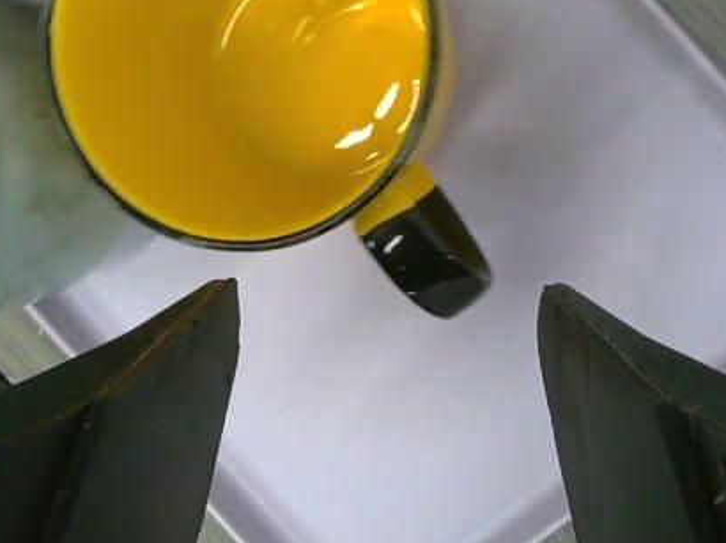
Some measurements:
how far away is the yellow cup seen at x=238, y=30 from the camera in this shot
Reply in plain English.
Answer:
Maybe 8.2 in.
Does the direction the gripper faces take it within 0.9 in of the yellow cup seen at x=238, y=30?
Answer:
no
